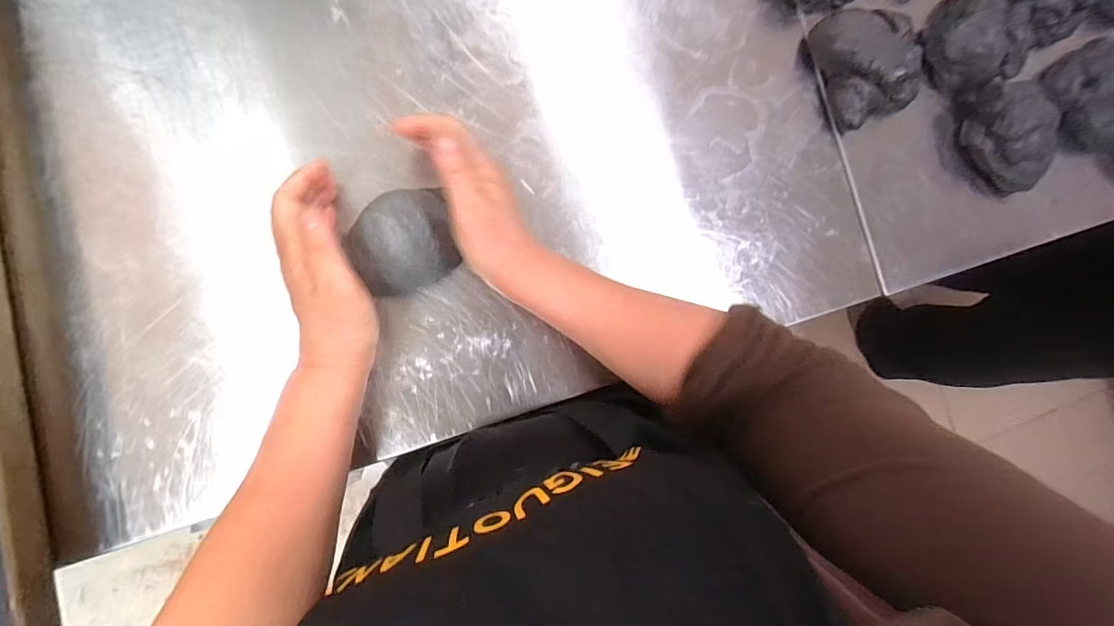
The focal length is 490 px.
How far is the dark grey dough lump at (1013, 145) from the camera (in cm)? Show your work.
Edge pixels: (1006, 82), (1006, 196)
Actual size ≈ 10.8 cm
Apparent size = 196 − 82 = 114 px
Distance from the camera = focal length × actual size ÷ apparent size = 490 × 10.8 ÷ 114 = 46.4 cm
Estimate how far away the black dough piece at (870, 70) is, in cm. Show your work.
Edge pixels: (845, 8), (890, 114)
Actual size ≈ 10.5 cm
Apparent size = √((890 − 845)² + (114 − 8)²) = 115 px
Distance from the camera = focal length × actual size ÷ apparent size = 490 × 10.5 ÷ 115 = 44.7 cm
